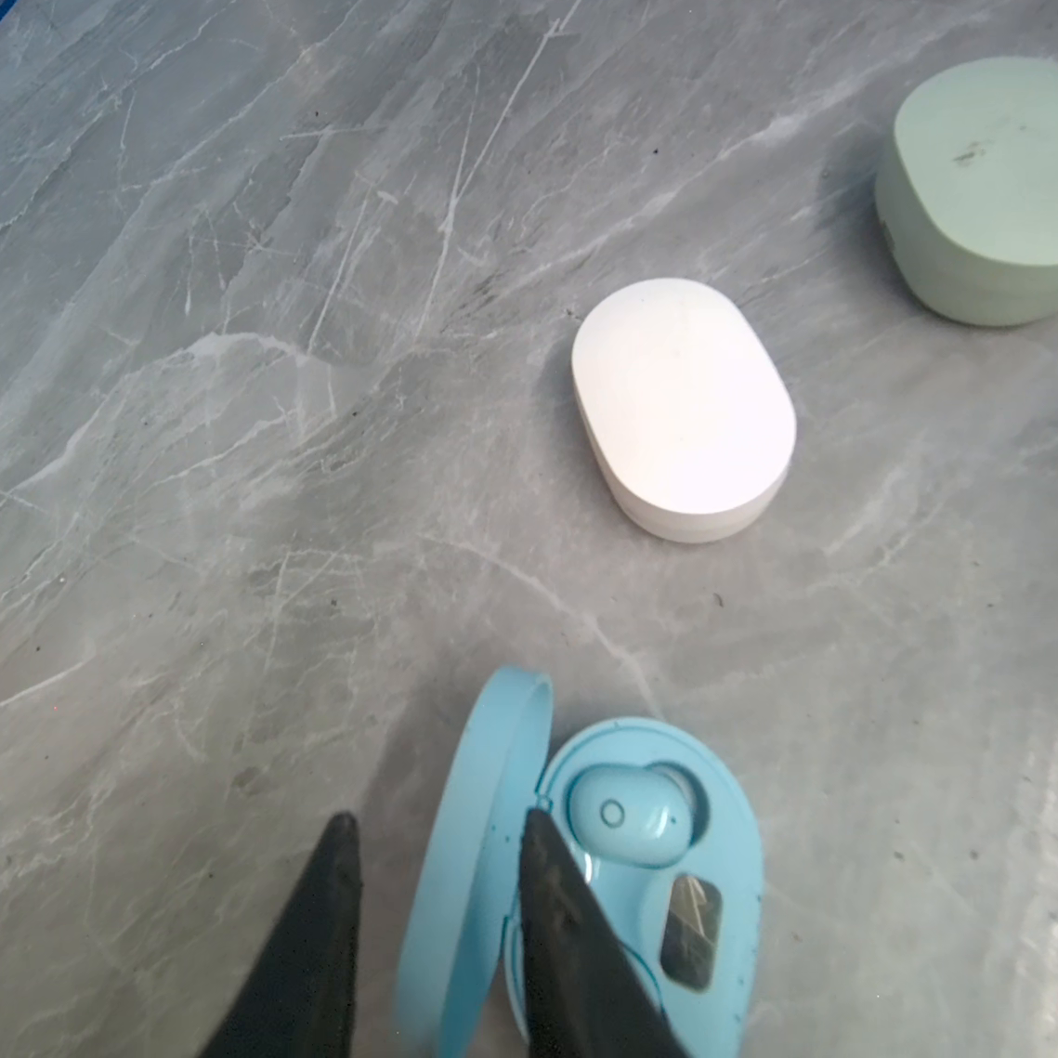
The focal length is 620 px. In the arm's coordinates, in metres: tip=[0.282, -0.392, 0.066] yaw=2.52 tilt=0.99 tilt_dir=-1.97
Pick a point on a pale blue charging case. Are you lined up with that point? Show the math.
Pale blue charging case: pixel (717, 907)
Going straight down, the gripper lands at: (433, 850)
Error right in the image ≈ 0.040 m
Error up in the image ≈ -0.008 m
Image right, in the arm's axes = (cos(yaw), sin(yaw)) = (cos(2.52), sin(2.52)) = (-0.813, 0.582)
Image up, in the arm's axes = (-sin(yaw), cos(yaw)) = (-0.582, -0.813)
Move = error right × image right + error up × image up = 0.040 × (-0.813, 0.582) + (-0.008) × (-0.582, -0.813) = (-0.028, 0.030) m
Target = tip + move = (0.282, -0.392) + (-0.028, 0.030) = (0.254, -0.362) m
Distance to move = √((-0.028)² + 0.030²) = 0.041 m
Lined up (within 0.02 m)? 0.041 ≥ 0.02, so no
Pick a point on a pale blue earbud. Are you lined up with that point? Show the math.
Pale blue earbud: pixel (626, 813)
Going straight down, the gripper lands at: (433, 850)
Error right in the image ≈ 0.027 m
Error up in the image ≈ 0.005 m
Image right, in the arm's axes = (cos(yaw), sin(yaw)) = (cos(2.52), sin(2.52)) = (-0.813, 0.582)
Image up, in the arm's axes = (-sin(yaw), cos(yaw)) = (-0.582, -0.813)
Move = error right × image right + error up × image up = 0.027 × (-0.813, 0.582) + 0.005 × (-0.582, -0.813) = (-0.025, 0.012) m
Target = tip + move = (0.282, -0.392) + (-0.025, 0.012) = (0.257, -0.380) m
Distance to move = √((-0.025)² + 0.012²) = 0.028 m
Lined up (within 0.02 m)? 0.028 ≥ 0.02, so no
